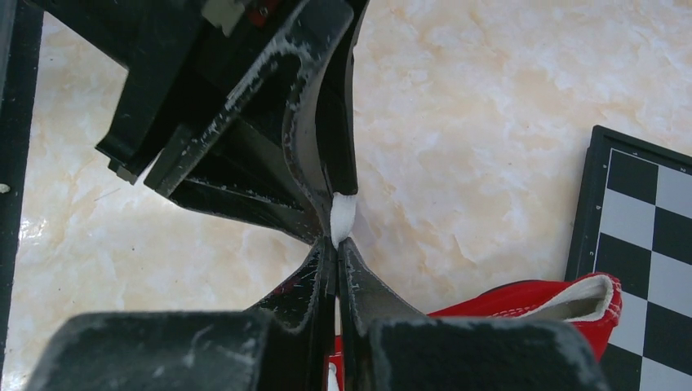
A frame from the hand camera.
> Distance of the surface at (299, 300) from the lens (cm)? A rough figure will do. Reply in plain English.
8 centimetres or so.
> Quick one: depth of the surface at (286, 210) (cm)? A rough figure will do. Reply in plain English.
It's 16 centimetres away.
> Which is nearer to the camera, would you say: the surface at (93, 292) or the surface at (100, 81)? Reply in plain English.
The nearer one is the surface at (93, 292).
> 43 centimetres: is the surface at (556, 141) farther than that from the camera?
no
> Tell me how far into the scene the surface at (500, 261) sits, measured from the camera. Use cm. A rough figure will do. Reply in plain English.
Its depth is about 25 centimetres.
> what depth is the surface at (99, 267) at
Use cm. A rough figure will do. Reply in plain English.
24 centimetres or so.
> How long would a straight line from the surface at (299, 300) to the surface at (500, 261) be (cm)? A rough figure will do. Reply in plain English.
Best guess: 21 centimetres.
